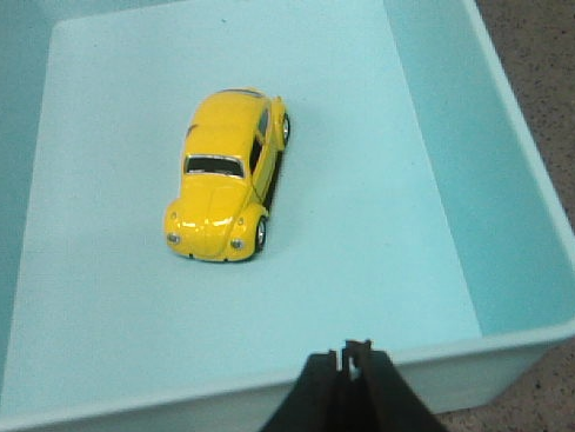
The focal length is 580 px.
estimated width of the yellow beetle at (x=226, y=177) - 5 cm
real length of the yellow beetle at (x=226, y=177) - 9 cm
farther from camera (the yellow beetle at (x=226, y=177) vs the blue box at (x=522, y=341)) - the yellow beetle
